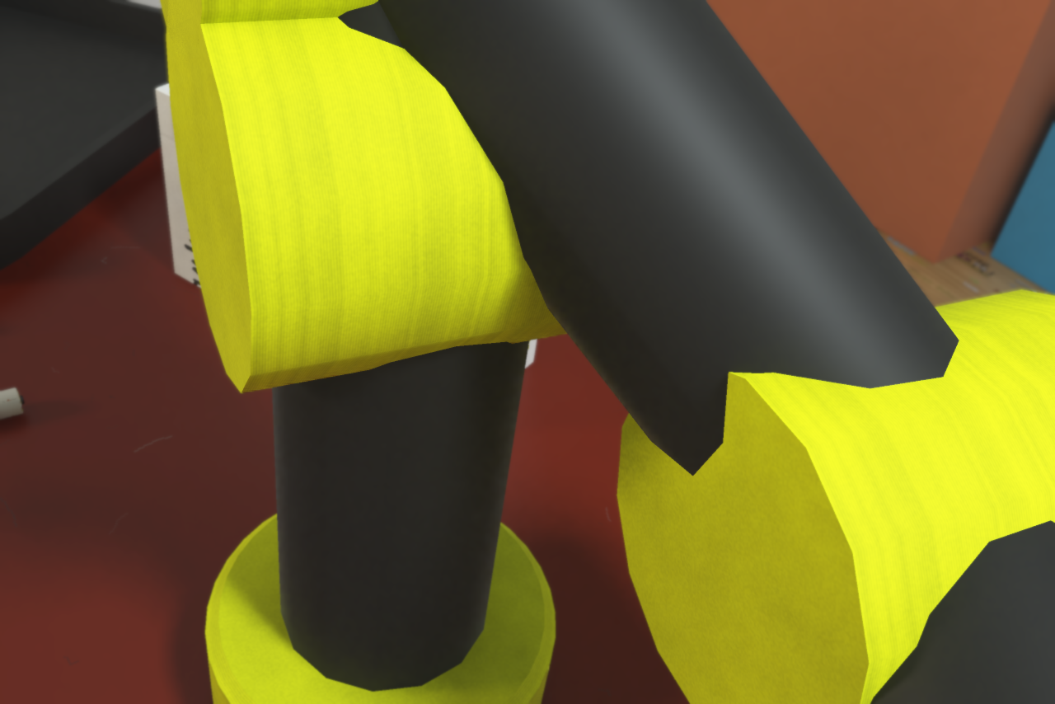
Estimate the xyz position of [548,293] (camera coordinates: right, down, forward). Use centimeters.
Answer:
(0.4, -1.2, 20.7)

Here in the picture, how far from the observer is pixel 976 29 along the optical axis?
184.4 cm

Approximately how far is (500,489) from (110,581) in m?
0.164

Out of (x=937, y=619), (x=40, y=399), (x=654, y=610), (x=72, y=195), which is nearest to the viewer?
(x=937, y=619)

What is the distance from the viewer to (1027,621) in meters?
0.168

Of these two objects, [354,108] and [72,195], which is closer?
[354,108]

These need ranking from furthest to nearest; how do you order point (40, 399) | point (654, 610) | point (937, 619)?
1. point (40, 399)
2. point (654, 610)
3. point (937, 619)

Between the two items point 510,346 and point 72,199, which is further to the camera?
point 72,199

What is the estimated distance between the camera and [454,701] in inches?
11.84

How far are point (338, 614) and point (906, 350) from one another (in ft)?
0.542

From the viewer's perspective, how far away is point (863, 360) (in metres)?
0.189

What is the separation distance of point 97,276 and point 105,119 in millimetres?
148

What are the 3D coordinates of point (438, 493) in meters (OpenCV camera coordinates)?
(-0.021, 0.034, 0.253)

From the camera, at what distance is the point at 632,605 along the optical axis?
379 mm

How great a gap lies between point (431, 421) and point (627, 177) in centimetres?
8.0

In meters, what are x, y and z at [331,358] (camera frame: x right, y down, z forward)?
(-0.038, 0.001, 0.205)

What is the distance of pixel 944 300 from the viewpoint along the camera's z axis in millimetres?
1965

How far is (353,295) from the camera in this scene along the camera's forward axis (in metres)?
0.193

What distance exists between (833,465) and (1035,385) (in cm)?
5.0

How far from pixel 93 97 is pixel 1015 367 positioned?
0.558 meters

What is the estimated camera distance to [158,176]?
0.561 m

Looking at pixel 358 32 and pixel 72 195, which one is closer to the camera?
pixel 358 32

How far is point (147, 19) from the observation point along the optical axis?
2.191 ft
